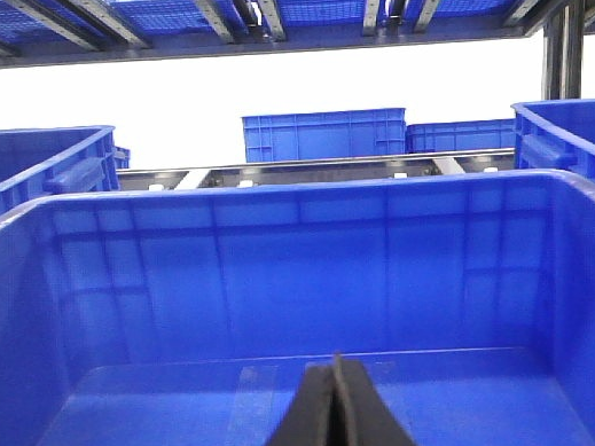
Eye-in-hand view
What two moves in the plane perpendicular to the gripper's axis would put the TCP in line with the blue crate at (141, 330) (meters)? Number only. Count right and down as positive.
(-0.165, 0.169)

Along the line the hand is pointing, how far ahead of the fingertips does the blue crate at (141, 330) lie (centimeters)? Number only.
34.3

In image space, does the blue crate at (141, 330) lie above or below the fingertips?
above

